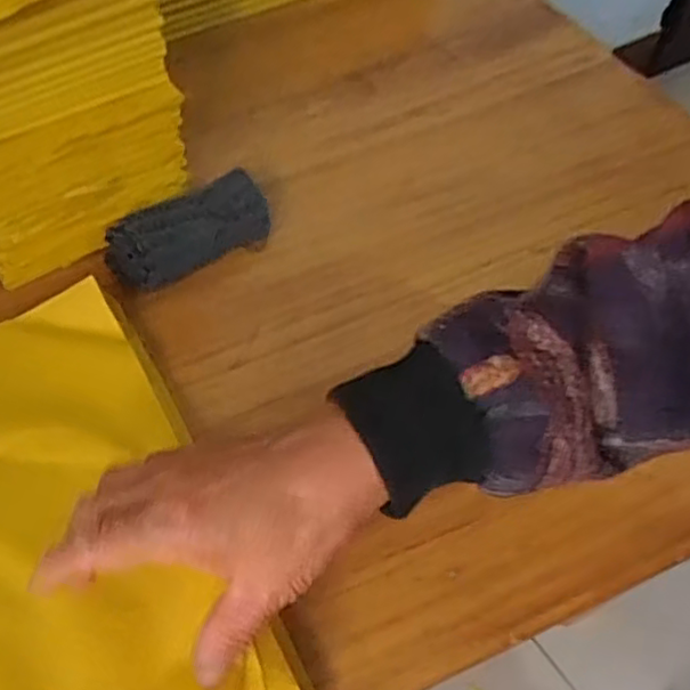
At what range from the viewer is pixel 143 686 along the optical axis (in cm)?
30.9

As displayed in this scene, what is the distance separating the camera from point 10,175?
0.426 meters

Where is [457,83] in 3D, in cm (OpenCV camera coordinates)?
(8.0, -19.6, 63.2)

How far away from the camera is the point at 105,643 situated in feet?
1.040

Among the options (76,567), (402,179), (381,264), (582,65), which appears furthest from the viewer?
(582,65)

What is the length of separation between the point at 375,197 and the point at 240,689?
369mm

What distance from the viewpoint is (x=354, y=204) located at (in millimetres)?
545

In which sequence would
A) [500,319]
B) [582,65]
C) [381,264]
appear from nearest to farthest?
[500,319] → [381,264] → [582,65]

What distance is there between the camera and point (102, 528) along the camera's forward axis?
0.889 ft

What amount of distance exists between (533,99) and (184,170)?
0.931 ft

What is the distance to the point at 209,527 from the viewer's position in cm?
26.7

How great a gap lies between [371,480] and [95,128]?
0.294 m

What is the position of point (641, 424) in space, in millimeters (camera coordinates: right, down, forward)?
(117, 36, 318)

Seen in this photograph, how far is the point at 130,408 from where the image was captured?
401 mm

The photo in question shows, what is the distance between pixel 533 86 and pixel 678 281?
37.8 cm

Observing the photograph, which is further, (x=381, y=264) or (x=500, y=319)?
(x=381, y=264)

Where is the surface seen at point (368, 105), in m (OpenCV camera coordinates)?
(0.011, -0.177, 0.604)

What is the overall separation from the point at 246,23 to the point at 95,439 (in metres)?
0.424

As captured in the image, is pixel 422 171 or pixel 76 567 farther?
pixel 422 171

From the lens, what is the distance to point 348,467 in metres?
0.283

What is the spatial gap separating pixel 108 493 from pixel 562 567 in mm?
241

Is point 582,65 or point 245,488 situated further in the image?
point 582,65

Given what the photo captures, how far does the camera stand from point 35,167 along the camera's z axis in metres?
0.434
